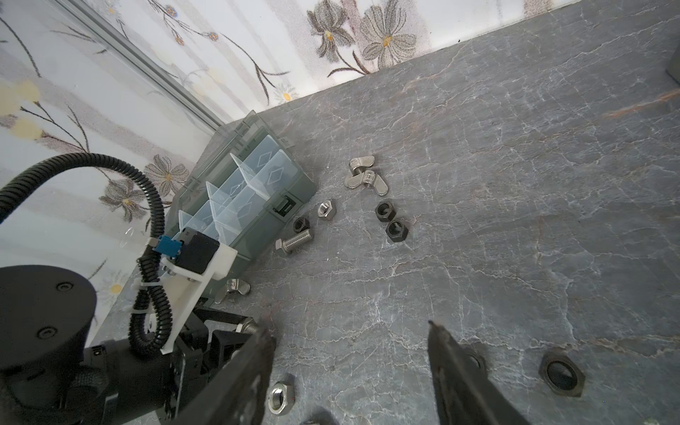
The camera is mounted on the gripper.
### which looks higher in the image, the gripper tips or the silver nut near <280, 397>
In the image, the gripper tips appear higher than the silver nut near <280, 397>.

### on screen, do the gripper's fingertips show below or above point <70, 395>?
In the image, the gripper's fingertips are above point <70, 395>.

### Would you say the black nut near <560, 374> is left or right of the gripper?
For the black nut near <560, 374>, it's right.

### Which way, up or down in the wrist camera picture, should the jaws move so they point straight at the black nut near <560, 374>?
Down, as the camera sees it.

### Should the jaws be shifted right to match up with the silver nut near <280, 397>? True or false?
false

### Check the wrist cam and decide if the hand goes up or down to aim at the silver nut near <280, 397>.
Direction: down.

